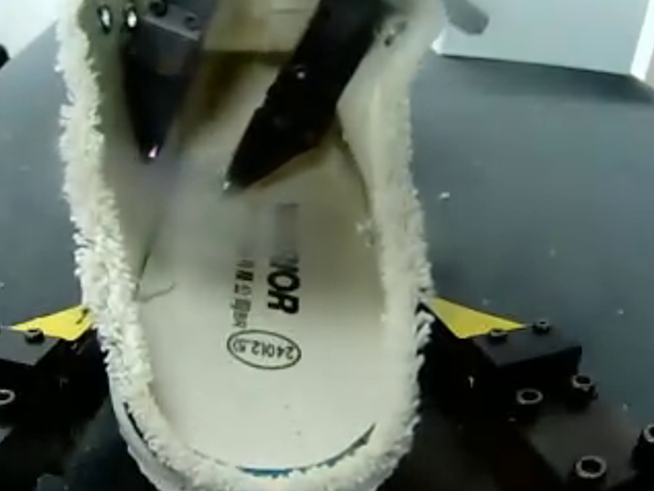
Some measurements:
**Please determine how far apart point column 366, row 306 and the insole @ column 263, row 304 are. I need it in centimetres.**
Just about 2.8 centimetres.

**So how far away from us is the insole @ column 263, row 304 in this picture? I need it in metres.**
0.117 metres.

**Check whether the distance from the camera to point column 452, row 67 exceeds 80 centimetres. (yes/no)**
No

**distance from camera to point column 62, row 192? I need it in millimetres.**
About 168 millimetres from the camera.

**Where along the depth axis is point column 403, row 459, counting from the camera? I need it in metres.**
The camera is 0.113 metres from point column 403, row 459.

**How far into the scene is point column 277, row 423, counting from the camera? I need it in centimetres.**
8.9 centimetres.

